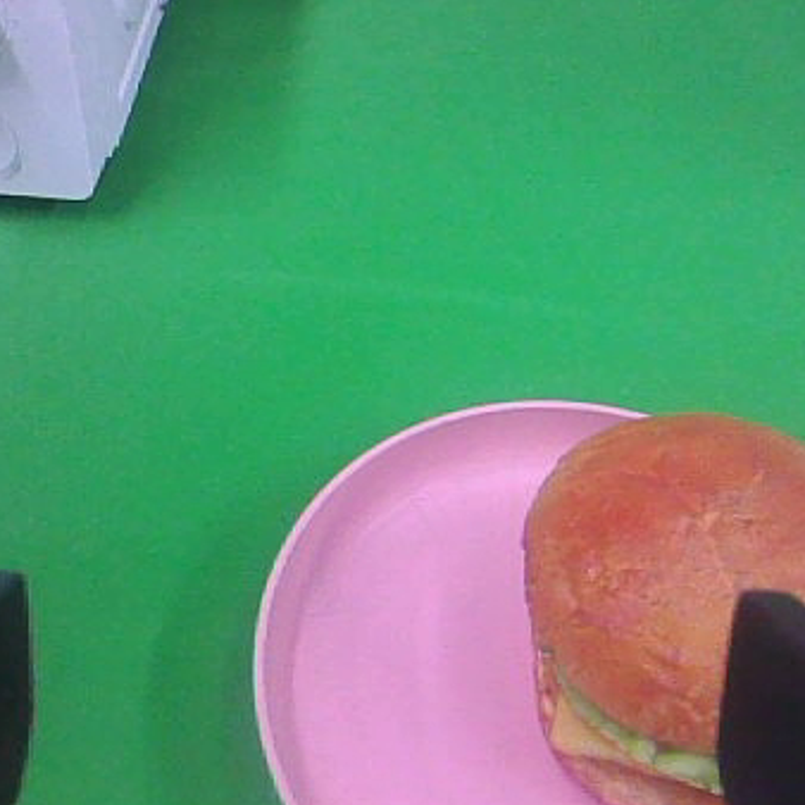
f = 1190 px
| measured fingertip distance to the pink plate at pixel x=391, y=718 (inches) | 10.4 |
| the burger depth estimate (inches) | 12.0 |
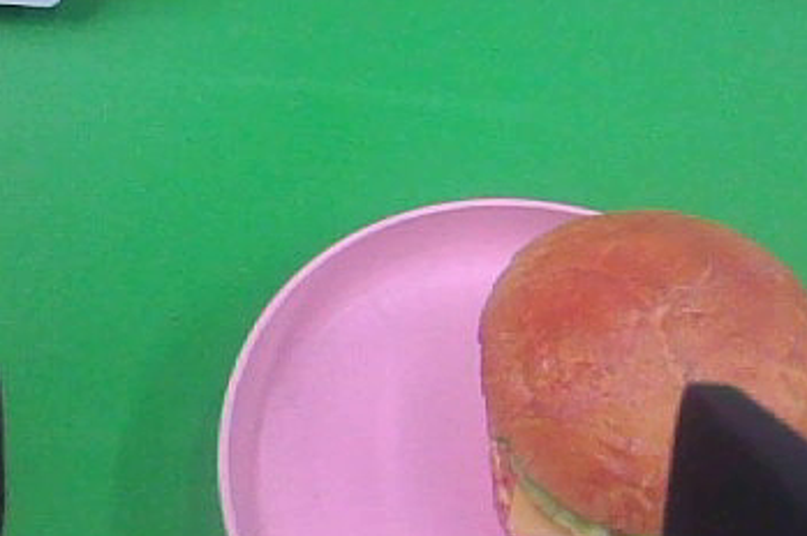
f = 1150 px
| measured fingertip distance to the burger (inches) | 8.1 |
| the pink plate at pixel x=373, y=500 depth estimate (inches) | 14.7 |
